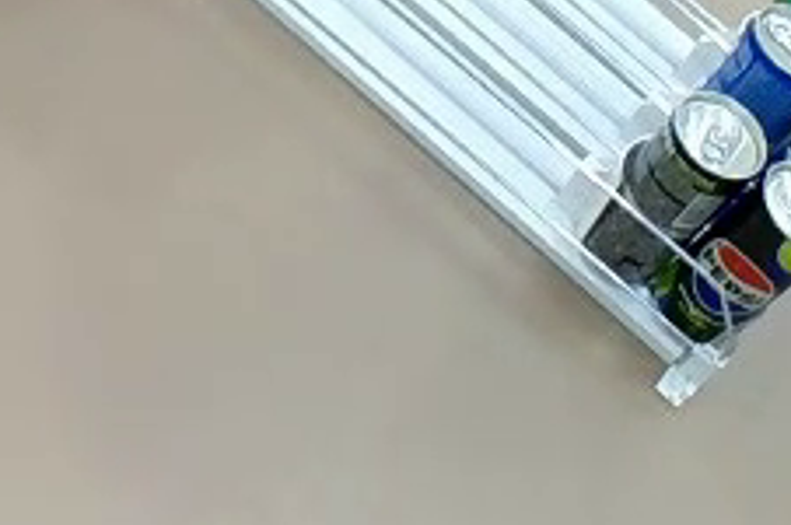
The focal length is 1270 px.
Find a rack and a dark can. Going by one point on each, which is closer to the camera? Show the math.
Rack: pixel (481, 5), depth ≈ 77.0 cm
Dark can: pixel (698, 162), depth ≈ 60.1 cm
Depths: 60.1 < 77.0
Answer: dark can
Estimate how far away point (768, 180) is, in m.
0.608
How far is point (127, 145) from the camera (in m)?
0.638
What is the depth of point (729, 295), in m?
0.644
